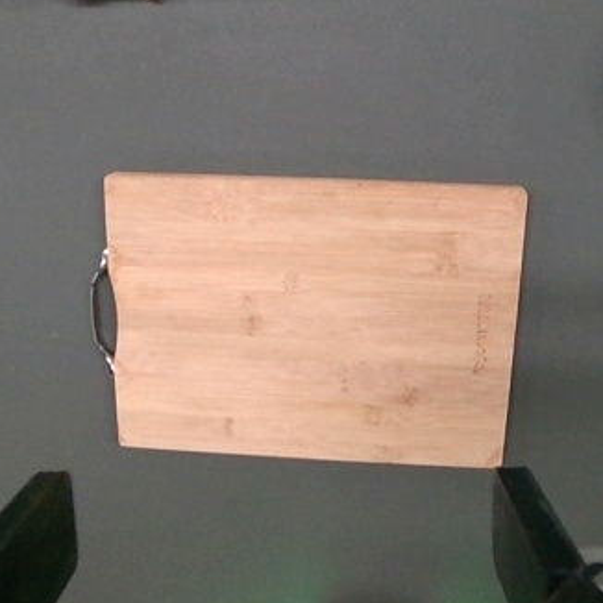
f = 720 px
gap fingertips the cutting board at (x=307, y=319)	16.4 inches
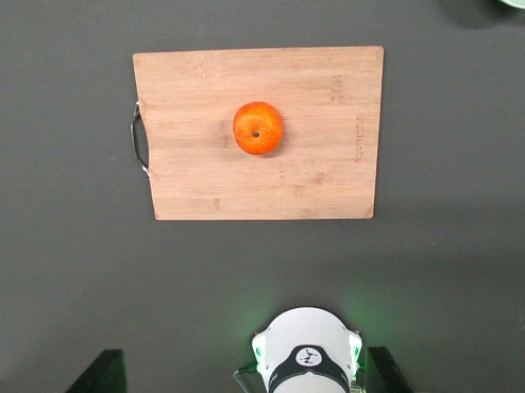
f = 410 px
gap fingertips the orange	15.6 inches
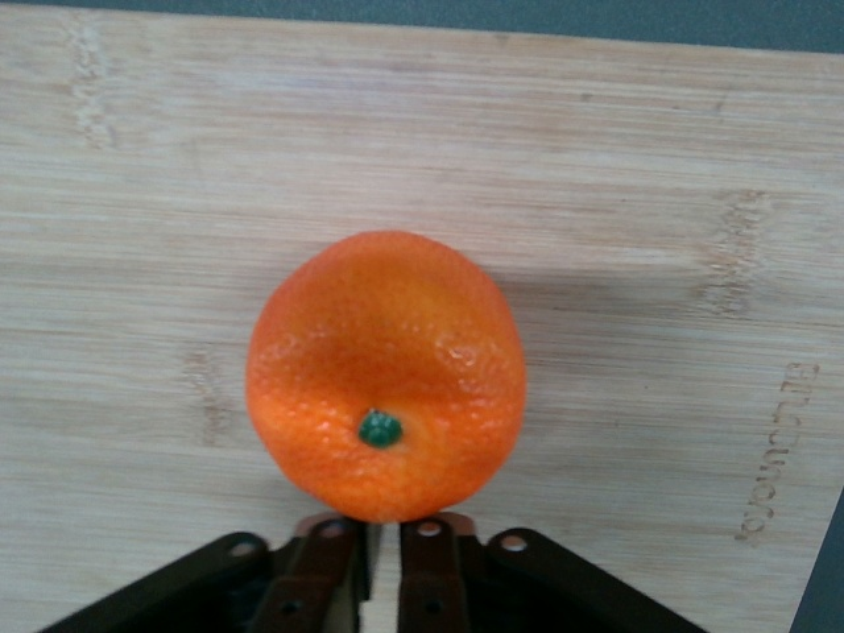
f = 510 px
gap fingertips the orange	3.2 inches
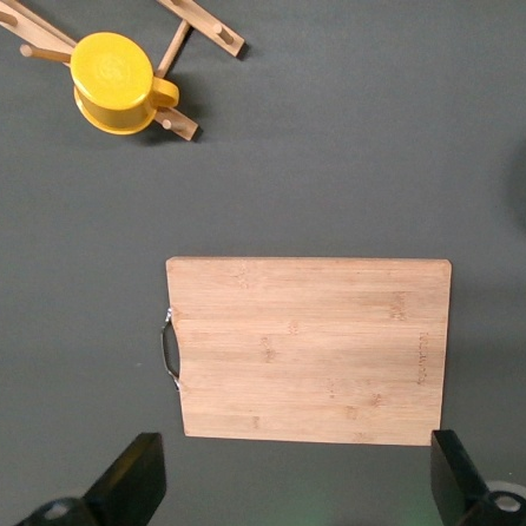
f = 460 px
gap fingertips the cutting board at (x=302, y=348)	15.3 inches
